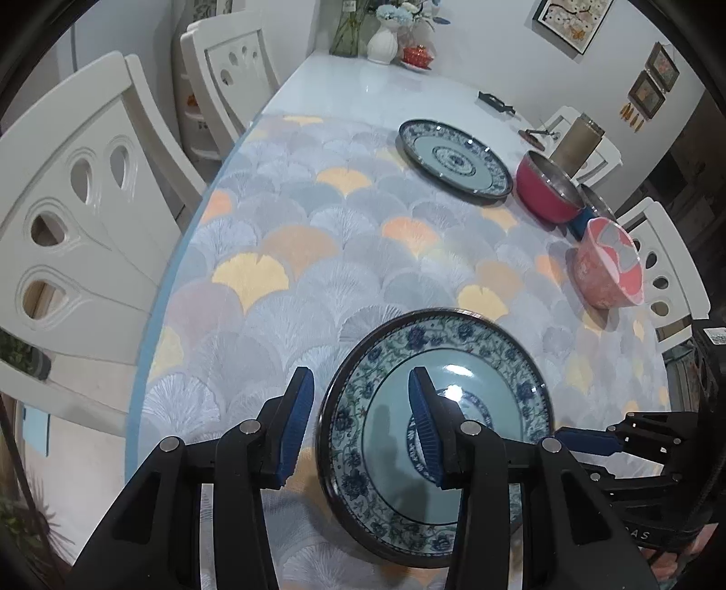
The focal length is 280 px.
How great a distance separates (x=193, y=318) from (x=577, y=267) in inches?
16.64

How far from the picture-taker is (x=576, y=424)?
0.627 feet

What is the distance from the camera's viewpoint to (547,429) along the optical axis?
142mm

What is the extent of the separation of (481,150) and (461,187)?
14.7 centimetres

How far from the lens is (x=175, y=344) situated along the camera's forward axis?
155mm

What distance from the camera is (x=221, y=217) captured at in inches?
8.20

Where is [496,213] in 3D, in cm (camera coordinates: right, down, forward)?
(17.0, -11.1, 30.4)

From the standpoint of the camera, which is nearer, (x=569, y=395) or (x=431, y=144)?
(x=569, y=395)

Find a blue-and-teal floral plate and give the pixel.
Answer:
(477, 408)

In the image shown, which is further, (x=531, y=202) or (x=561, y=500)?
(x=531, y=202)

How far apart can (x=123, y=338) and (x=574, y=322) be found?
0.504 metres

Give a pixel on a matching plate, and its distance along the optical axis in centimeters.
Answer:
(453, 156), 34.1 centimeters

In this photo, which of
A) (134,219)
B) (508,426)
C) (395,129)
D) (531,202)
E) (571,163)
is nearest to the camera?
(508,426)

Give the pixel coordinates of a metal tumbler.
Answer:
(579, 143)

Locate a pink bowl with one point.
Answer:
(610, 268)

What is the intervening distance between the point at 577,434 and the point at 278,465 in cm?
20.3

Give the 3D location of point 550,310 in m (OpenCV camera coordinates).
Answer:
(0.204, 0.008, 0.248)

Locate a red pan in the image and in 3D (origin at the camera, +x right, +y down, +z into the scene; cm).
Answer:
[547,191], at (24.3, -14.5, 28.1)

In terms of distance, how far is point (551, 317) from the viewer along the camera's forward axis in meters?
0.244

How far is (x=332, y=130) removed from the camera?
312mm

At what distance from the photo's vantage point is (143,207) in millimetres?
246

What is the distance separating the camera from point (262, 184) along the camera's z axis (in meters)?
0.237

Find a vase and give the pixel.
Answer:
[379,43]
